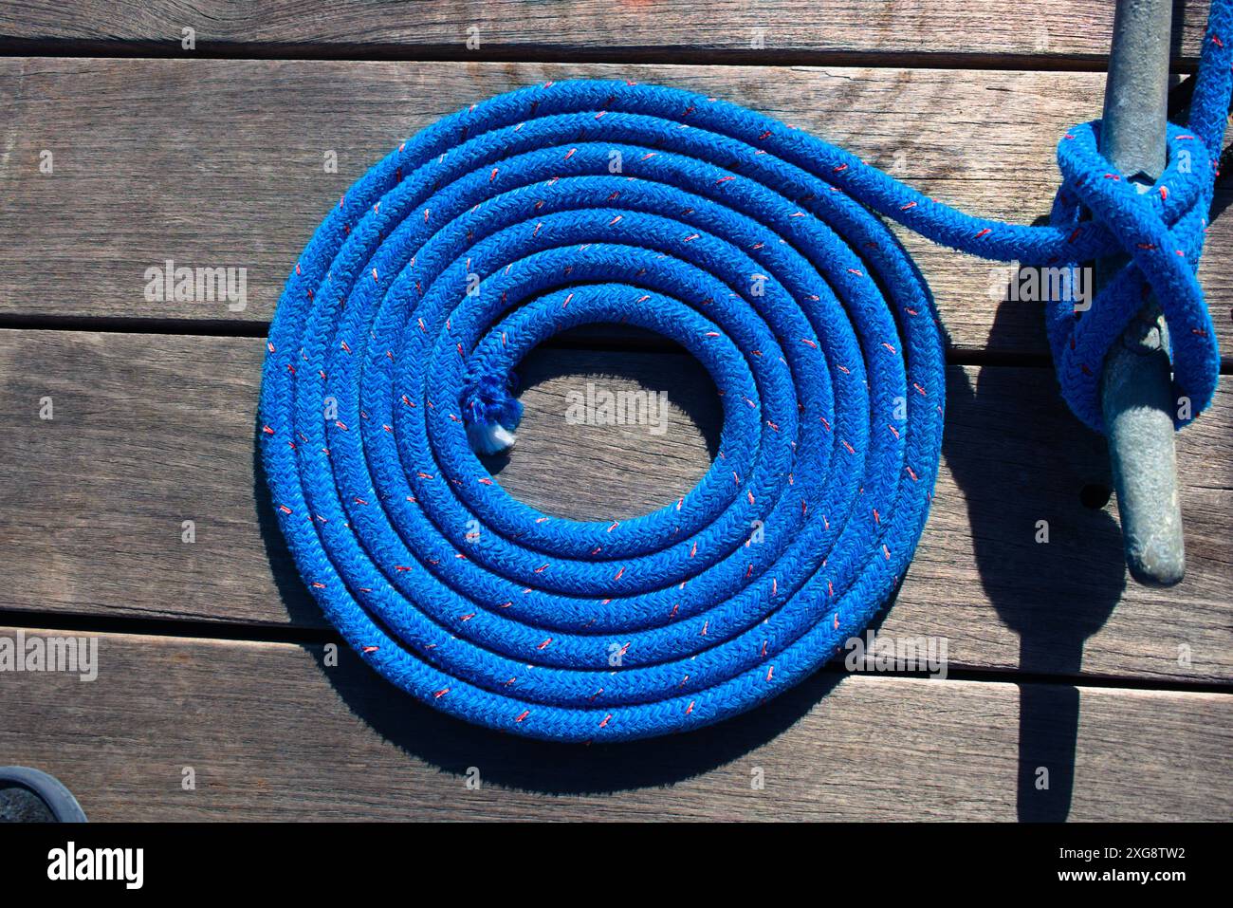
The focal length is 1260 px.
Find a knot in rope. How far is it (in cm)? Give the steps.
Pixel: (1145, 271)
Opposite edges: (1100, 430), (1169, 126)
Size in pixels = sqrt((1169 - 1100)**2 + (430 - 126)**2) = 312 px
Physical size ~ 11.6 cm
Depth = focal length * physical size / size in pixels = 1260 * 11.6 / 312 = 46.8 cm
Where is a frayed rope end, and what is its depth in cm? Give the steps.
Pixel: (491, 414)
Opposite edges: (487, 374), (493, 453)
Size in pixels = sqrt((493 - 487)**2 + (453 - 374)**2) = 79 px
Physical size ~ 3.3 cm
Depth = focal length * physical size / size in pixels = 1260 * 3.3 / 79 = 52.6 cm
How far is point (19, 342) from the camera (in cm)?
55.8
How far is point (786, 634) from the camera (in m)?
0.509
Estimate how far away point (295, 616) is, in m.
0.537
